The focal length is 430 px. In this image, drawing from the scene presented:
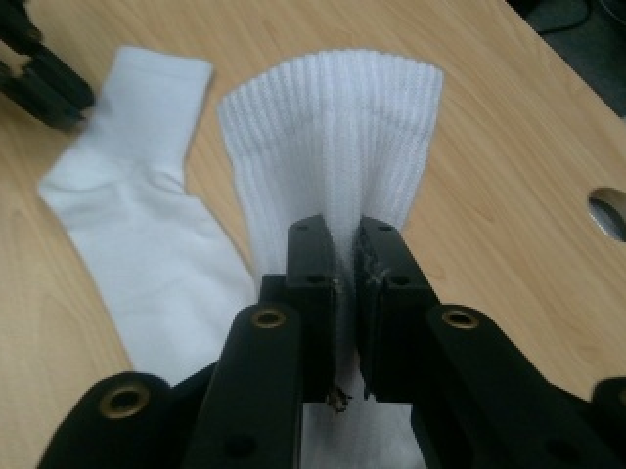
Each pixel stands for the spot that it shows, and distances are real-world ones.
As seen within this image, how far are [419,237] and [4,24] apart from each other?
283 millimetres

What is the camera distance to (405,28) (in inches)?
15.39

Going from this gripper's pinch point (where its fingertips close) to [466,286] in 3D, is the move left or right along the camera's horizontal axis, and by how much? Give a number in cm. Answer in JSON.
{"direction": "right", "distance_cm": 9.9}

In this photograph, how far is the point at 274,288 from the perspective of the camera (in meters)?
0.083

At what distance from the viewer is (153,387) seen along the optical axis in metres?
0.059

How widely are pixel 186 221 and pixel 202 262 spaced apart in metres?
0.027

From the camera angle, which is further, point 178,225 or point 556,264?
point 556,264

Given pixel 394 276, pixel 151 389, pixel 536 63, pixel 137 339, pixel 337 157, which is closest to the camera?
pixel 151 389

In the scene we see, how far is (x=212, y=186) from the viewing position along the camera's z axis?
0.283 meters

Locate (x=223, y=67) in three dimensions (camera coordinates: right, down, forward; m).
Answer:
(-0.070, -0.130, 0.328)

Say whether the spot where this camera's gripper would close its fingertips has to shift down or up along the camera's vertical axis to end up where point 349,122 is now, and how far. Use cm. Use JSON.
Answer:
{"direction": "up", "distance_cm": 3.6}

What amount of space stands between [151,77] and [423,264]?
23.6cm

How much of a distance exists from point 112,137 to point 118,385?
0.258m

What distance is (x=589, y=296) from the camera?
30.6 centimetres

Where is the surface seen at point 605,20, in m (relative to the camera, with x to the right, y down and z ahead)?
(1.035, -0.760, 1.536)

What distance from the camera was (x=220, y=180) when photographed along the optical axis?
11.26 inches

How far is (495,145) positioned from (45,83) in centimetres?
32.4

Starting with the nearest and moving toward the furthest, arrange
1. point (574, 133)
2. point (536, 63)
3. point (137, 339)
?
point (137, 339) < point (574, 133) < point (536, 63)

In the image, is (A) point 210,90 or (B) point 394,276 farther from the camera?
(A) point 210,90

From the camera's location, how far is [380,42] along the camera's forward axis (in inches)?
14.79

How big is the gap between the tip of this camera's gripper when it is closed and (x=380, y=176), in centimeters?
3.0

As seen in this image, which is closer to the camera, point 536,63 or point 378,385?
point 378,385

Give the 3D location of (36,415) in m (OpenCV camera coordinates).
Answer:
(-0.141, 0.092, 0.209)

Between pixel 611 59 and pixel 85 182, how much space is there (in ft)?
5.711

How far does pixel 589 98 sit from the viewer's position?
1.306 ft

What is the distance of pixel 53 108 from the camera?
0.796 feet

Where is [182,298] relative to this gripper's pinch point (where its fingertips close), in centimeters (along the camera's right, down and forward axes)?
(-8.0, 3.0, 13.1)
